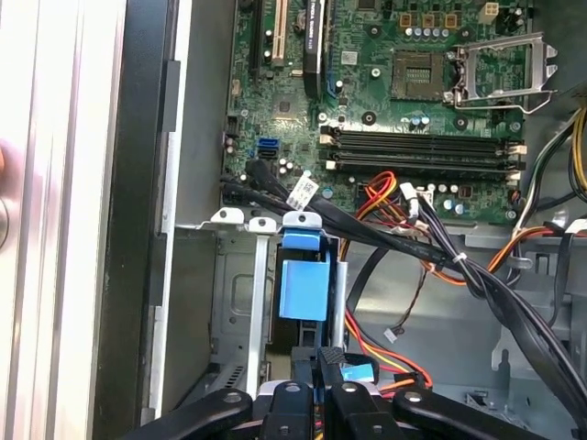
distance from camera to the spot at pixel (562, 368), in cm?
I'd estimate 18.9 cm.
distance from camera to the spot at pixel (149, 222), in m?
It's 0.153 m away.
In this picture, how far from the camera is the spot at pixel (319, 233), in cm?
Depth: 16.5 cm.
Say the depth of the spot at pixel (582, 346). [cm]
Depth: 27.6 cm.
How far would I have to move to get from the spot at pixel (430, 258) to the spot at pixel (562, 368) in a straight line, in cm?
Looks like 9.4 cm.
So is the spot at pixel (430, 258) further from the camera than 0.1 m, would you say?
Yes
